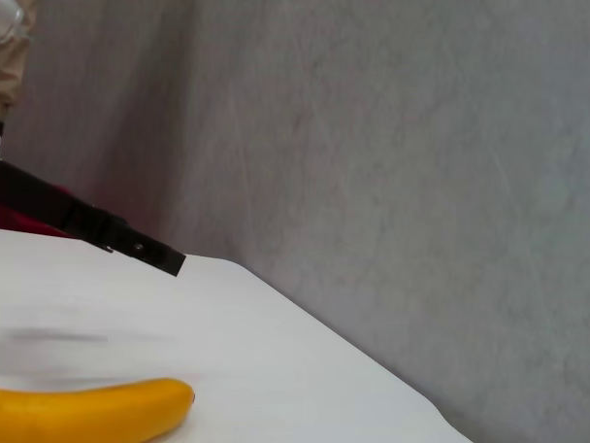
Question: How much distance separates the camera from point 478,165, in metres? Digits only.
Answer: 0.675

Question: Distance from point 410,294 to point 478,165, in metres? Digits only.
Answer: 0.174

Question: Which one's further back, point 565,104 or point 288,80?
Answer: point 288,80

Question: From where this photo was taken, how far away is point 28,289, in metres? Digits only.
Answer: 0.597

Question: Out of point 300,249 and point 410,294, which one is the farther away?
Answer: point 300,249

